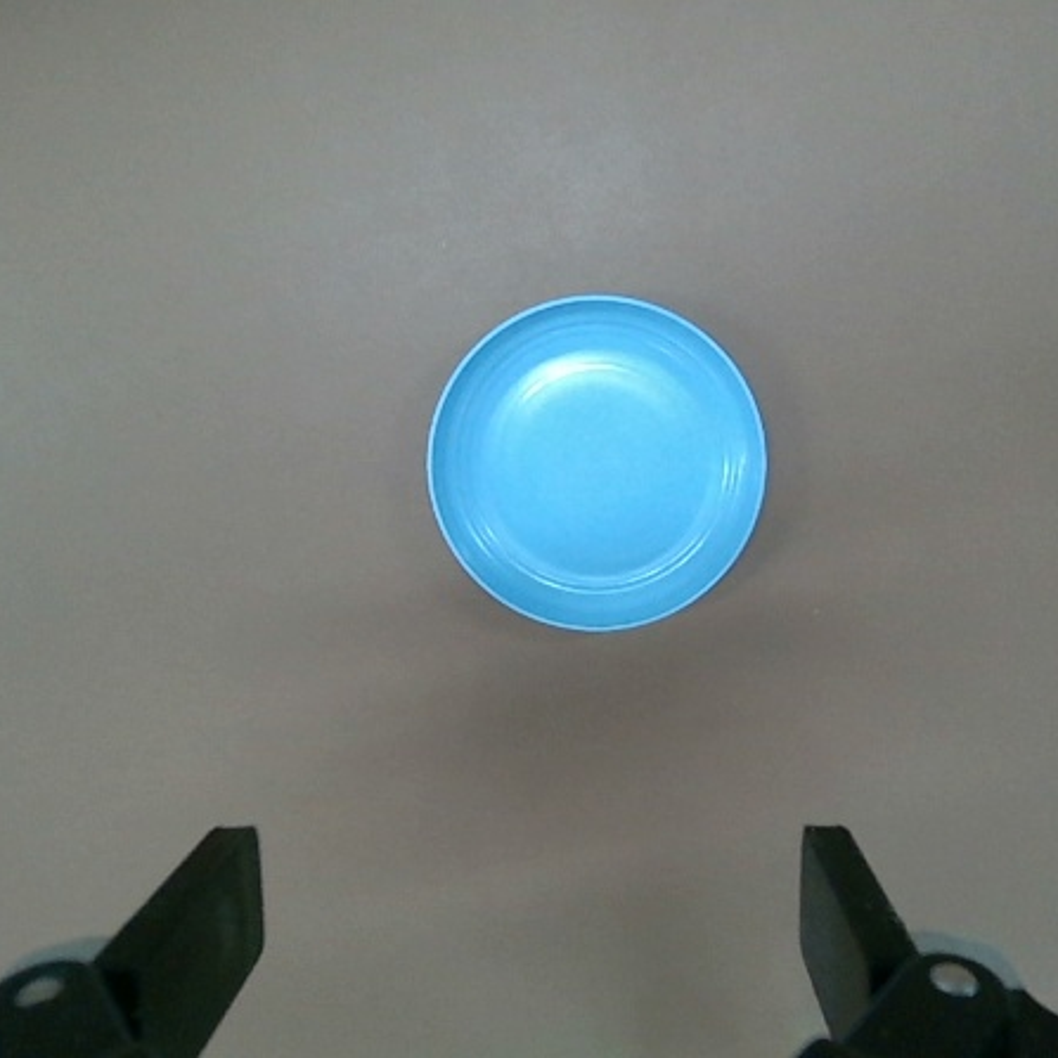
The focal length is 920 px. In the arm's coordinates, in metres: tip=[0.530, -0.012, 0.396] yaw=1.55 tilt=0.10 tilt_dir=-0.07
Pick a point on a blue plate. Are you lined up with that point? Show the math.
Blue plate: pixel (597, 465)
Spot straight below the gripper: (577, 478)
Gap right in the picture ≈ 0.012 m
Gap up in the picture ≈ 0.008 m
Picture right, in the arm's axes = (cos(yaw), sin(yaw)) = (cos(1.55), sin(1.55)) = (0.021, 1.000)
Picture up, in the arm's axes = (-sin(yaw), cos(yaw)) = (-1.000, 0.021)
Move = gap right * picture right + gap up * picture up = 0.012 * (0.021, 1.000) + 0.008 * (-1.000, 0.021) = (-0.008, 0.012) m
New position = tip + move = (0.530, -0.012) + (-0.008, 0.012) = (0.522, 0.000) m
Distance to move = sqrt((-0.008)^2 + 0.012^2) = 0.014 m
Lined up (within 0.02 m)? 0.014 < 0.02, so yes
